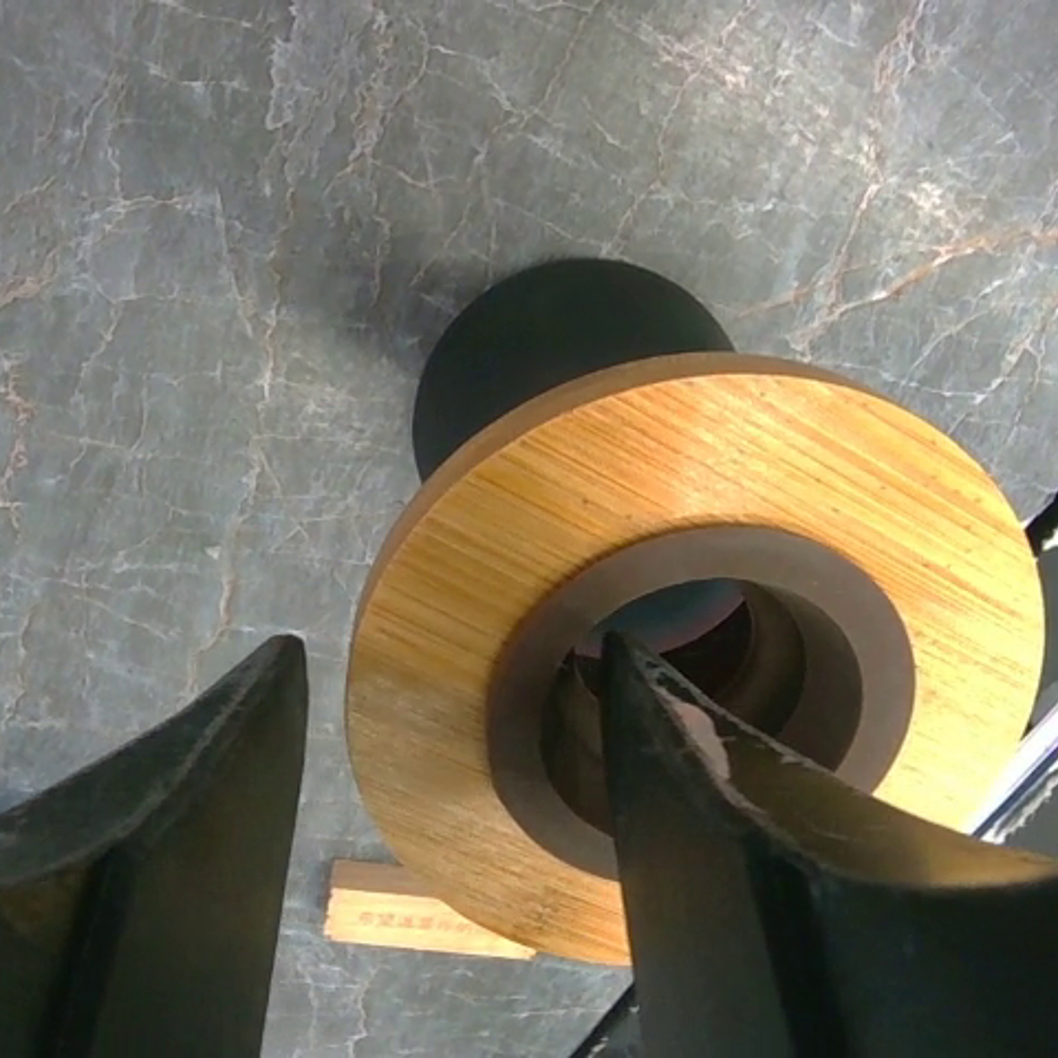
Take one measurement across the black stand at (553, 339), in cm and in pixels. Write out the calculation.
Physical span ≈ 7.4 cm
Endpoints: (415, 398), (679, 287)
Span in pixels = sqrt((679 - 415)^2 + (398 - 287)^2) = 286 px
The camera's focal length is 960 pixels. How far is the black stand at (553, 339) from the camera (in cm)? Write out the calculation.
Distance from the camera = focal length * physical span / span in pixels = 960 * 7.4 / 286 = 24.8 cm
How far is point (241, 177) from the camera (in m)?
0.236
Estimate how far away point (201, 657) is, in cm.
29.3
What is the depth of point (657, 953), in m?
0.100
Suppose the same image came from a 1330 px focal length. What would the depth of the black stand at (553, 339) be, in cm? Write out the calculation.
Distance from the camera = focal length * physical span / span in pixels = 1330 * 7.4 / 286 = 34.4 cm
